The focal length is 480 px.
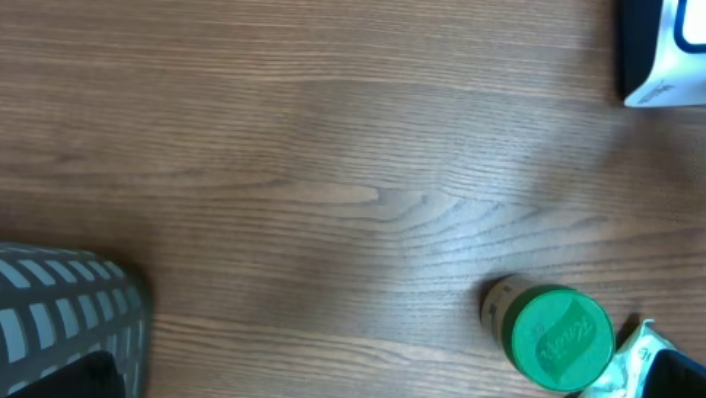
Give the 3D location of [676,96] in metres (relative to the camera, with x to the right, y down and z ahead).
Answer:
(0.243, -0.076, 0.355)

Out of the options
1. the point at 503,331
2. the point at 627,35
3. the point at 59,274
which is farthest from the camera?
the point at 627,35

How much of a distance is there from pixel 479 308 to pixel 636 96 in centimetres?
20.2

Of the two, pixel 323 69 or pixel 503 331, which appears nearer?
pixel 503 331

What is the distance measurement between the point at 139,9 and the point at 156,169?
138 mm

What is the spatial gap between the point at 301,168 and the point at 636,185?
0.892 feet

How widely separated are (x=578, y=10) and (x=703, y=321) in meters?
0.27

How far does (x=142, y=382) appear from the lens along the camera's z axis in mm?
376

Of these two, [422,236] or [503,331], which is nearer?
[503,331]

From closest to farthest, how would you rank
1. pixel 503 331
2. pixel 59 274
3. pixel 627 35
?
pixel 59 274
pixel 503 331
pixel 627 35

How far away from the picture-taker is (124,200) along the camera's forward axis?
395 millimetres

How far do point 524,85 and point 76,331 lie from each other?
0.36 meters

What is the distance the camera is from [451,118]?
38.8 cm

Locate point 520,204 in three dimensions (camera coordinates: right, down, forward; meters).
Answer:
(0.135, 0.005, 0.383)

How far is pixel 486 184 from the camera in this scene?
1.263 feet

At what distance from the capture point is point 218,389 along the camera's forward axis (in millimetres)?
385

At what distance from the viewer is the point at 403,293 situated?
0.38m

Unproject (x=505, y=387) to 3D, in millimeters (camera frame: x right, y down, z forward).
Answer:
(123, 152, 377)

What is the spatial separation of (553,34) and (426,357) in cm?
28.3

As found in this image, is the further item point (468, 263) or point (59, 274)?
point (468, 263)

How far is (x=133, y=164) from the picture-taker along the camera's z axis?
0.40 meters

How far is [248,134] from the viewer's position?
394mm

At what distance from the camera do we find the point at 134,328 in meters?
0.34
